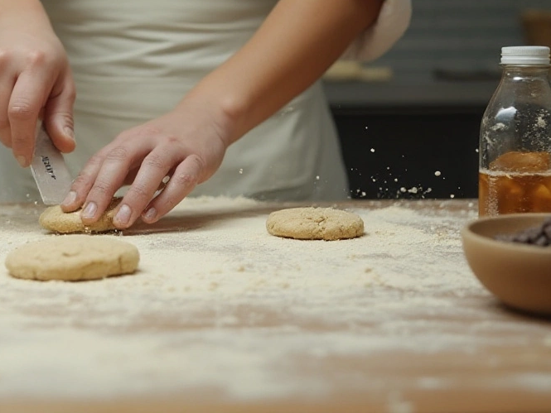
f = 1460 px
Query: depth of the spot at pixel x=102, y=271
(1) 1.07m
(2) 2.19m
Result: (1) 1.07m
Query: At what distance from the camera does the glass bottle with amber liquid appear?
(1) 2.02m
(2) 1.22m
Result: (2) 1.22m
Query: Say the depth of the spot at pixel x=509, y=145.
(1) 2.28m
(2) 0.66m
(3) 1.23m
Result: (3) 1.23m
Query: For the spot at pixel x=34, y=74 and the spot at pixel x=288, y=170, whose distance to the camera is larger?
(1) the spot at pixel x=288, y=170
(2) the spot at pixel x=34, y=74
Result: (1) the spot at pixel x=288, y=170
